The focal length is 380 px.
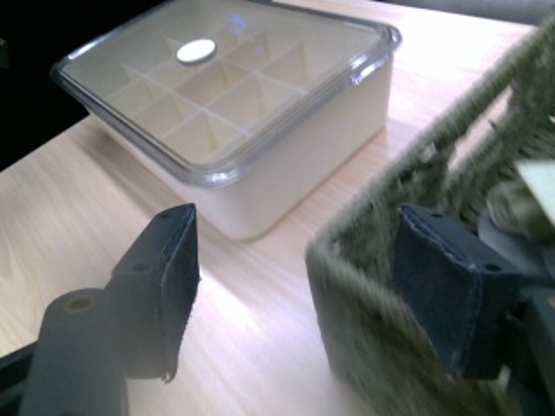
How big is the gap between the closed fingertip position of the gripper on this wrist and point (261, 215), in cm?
15.8

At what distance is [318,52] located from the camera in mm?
361

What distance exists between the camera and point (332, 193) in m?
0.302

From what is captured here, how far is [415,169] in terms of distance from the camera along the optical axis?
0.157 m

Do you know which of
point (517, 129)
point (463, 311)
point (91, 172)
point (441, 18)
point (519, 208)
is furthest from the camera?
point (441, 18)

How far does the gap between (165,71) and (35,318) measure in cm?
27.1

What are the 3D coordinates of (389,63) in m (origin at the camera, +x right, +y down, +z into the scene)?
(0.084, -0.109, 0.284)

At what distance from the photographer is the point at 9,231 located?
13.86 inches

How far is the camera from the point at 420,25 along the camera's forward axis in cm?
43.6

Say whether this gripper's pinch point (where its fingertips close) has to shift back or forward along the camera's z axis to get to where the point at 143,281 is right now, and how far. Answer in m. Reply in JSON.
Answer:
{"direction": "back", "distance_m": 0.045}

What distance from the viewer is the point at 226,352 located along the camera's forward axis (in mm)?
234

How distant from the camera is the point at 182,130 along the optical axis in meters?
0.322

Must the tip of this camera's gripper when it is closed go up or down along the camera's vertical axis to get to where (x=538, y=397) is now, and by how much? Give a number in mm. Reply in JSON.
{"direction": "down", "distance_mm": 25}

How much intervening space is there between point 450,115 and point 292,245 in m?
0.146

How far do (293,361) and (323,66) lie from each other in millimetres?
271

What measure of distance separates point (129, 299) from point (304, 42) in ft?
1.156

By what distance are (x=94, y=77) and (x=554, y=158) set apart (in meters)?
0.431

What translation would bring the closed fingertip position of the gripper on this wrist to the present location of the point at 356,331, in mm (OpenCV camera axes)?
(26, 41, 32)

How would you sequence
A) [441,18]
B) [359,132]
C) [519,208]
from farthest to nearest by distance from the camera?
[441,18] > [359,132] > [519,208]

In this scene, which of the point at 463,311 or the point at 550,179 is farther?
the point at 550,179

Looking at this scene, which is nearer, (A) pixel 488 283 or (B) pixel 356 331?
(A) pixel 488 283

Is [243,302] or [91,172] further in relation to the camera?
[91,172]

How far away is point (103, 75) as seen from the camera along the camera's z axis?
1.336 feet

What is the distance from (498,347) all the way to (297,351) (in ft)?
0.552

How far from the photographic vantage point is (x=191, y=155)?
234 mm

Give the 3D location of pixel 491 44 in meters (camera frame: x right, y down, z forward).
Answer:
(0.216, -0.166, 0.385)

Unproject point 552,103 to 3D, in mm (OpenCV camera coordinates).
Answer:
(204, -78, 285)
